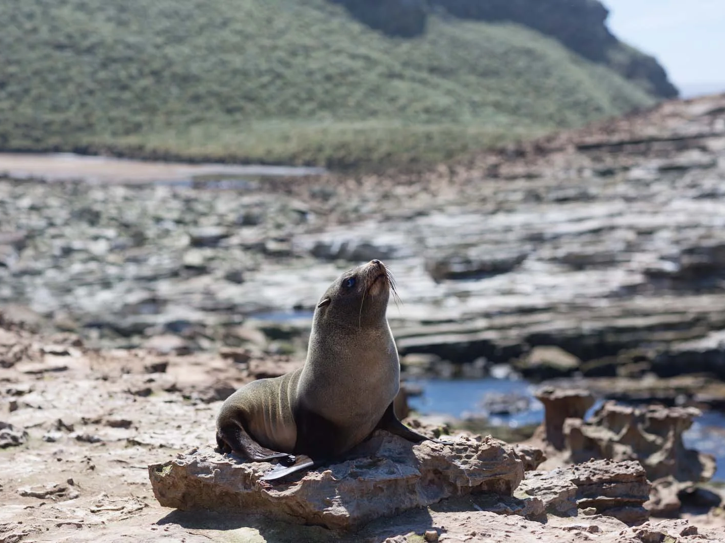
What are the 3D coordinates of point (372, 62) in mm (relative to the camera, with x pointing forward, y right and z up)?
(65011, 648, 14008)

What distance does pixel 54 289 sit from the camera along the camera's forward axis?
20.6 meters

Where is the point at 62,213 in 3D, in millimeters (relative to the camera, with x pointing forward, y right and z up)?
(26471, -8210, 1578)

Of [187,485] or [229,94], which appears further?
[229,94]

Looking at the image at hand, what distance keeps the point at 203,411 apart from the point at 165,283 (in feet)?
46.5

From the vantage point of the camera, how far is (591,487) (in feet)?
19.4

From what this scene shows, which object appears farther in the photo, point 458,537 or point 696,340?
point 696,340

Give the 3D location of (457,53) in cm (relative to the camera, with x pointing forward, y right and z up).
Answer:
(7190, 702, 1616)

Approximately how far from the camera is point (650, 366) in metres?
17.3

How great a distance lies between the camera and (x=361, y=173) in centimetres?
3772

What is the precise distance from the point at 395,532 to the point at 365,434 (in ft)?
2.37

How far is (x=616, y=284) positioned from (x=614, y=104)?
2194 inches

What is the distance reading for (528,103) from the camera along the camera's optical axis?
63377 millimetres

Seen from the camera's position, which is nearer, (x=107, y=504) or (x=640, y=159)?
(x=107, y=504)

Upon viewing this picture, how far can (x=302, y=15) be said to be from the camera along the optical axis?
69.6 meters

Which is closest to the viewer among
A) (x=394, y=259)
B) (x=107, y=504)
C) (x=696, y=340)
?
(x=107, y=504)

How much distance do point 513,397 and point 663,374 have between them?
312 centimetres

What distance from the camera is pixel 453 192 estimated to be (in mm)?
30003

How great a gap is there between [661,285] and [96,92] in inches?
1601

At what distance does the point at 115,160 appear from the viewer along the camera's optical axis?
44.3 metres

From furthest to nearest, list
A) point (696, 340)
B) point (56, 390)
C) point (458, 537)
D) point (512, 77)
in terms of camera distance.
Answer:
point (512, 77), point (696, 340), point (56, 390), point (458, 537)

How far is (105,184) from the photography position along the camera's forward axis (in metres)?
32.8

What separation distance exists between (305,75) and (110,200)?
3230cm
